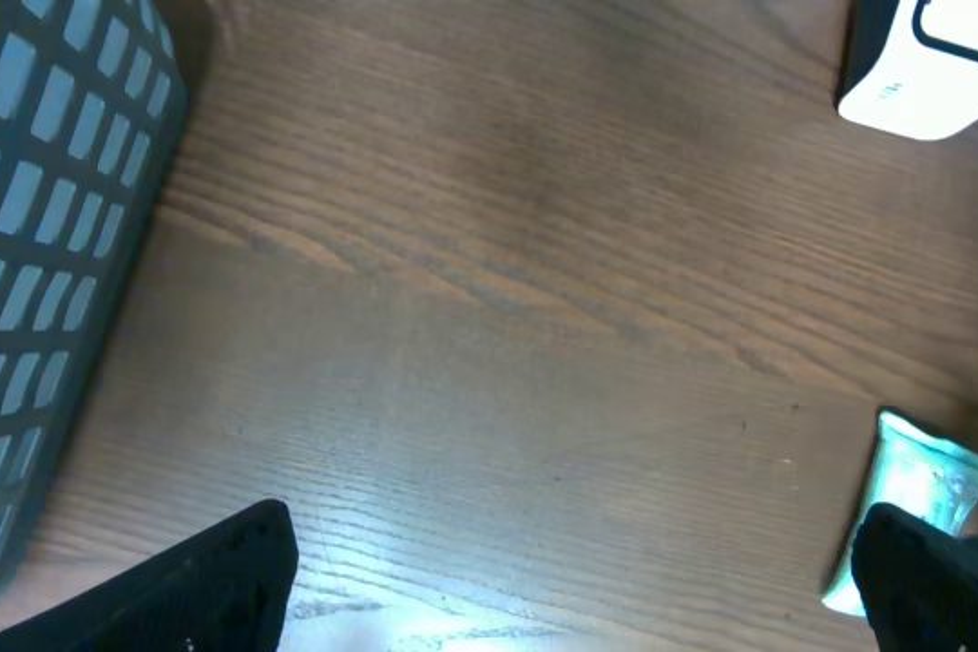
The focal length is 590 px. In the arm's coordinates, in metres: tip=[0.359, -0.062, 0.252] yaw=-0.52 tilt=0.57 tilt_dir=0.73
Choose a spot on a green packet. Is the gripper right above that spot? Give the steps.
Green packet: at (931, 477)
Spot straight below the gripper: (480, 418)
Gap right in the image ≈ 0.305 m
Gap up in the image ≈ -0.041 m
Image right, in the arm's axes = (cos(yaw), sin(yaw)) = (cos(-0.52), sin(-0.52)) = (0.868, -0.497)
Image up, in the arm's axes = (-sin(yaw), cos(yaw)) = (0.497, 0.868)
Move = gap right * image right + gap up * image up = 0.305 * (0.868, -0.497) + (-0.041) * (0.497, 0.868) = (0.244, -0.187) m
New position = tip + move = (0.359, -0.062) + (0.244, -0.187) = (0.603, -0.249) m
Length of the move = sqrt(0.244^2 + (-0.187)^2) = 0.307 m
Lined up (within 0.02 m)? 0.307 >= 0.02, so no
